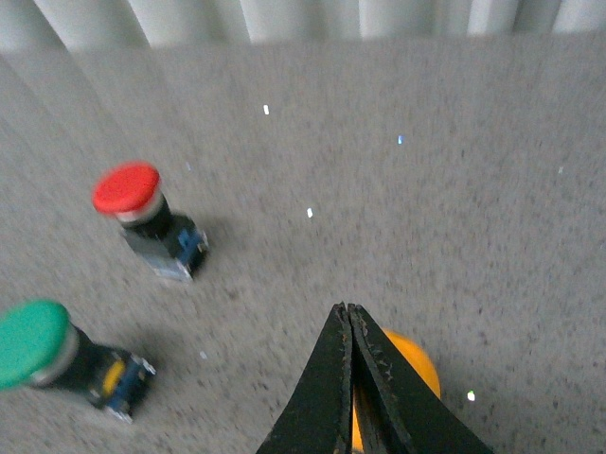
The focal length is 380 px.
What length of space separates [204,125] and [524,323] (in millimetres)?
313

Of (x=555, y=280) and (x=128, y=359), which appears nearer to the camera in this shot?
(x=128, y=359)

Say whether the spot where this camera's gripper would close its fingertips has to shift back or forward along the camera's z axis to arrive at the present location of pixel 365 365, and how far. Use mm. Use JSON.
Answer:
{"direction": "back", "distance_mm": 26}

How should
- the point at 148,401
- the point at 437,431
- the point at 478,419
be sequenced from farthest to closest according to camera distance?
the point at 148,401 → the point at 478,419 → the point at 437,431

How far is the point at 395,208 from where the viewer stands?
0.867 feet

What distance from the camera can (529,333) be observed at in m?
0.20

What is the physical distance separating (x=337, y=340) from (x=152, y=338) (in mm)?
184

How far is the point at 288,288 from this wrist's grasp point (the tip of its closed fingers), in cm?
13.9

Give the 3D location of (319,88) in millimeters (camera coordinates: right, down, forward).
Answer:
(16, -143, 375)

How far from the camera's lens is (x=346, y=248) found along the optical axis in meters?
0.25

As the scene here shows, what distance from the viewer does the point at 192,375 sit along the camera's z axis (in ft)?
0.69

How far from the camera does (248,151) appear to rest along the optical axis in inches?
13.04

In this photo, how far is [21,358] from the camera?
5.80 inches

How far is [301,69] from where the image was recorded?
0.40 m

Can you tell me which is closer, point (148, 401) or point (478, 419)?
point (478, 419)

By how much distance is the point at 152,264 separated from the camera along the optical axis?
0.816 ft

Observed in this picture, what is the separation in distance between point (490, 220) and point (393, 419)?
216mm

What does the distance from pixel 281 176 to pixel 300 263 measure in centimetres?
8.8

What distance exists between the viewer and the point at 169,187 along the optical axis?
1.045 ft

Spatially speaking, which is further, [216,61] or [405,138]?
[216,61]

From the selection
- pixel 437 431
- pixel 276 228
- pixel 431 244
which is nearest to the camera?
pixel 437 431

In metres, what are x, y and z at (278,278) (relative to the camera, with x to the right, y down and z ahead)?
(-0.016, 0.030, 0.244)

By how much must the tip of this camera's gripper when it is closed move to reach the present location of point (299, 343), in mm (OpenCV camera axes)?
(-10, 41, 113)

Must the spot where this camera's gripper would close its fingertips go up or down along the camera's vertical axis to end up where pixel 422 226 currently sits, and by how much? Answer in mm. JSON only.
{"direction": "up", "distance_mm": 26}

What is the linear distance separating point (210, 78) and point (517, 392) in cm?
40.6

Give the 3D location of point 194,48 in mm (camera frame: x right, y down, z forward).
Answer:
(-139, -234, 478)

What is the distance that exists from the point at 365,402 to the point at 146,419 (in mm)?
171
